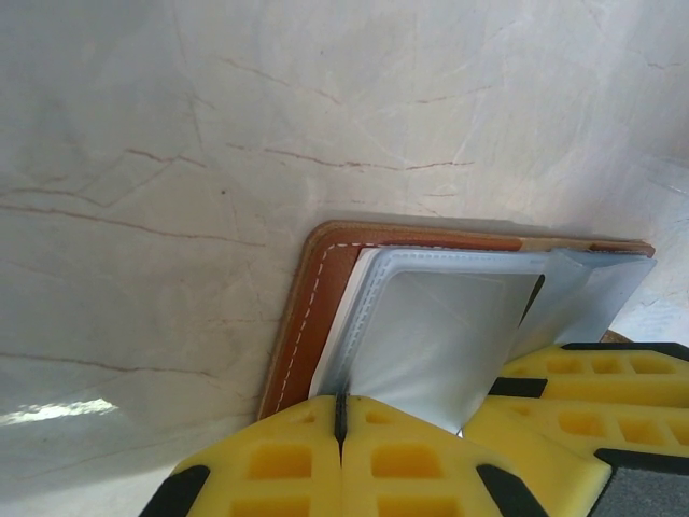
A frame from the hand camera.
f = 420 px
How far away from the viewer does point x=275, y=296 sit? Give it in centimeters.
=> 7.5 cm
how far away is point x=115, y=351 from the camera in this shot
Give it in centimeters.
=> 6.4 cm
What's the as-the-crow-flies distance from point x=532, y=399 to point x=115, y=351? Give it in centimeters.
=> 10.7 cm
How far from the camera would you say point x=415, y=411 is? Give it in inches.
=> 4.3 in
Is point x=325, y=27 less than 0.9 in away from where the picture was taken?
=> Nope
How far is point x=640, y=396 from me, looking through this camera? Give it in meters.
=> 0.117 m
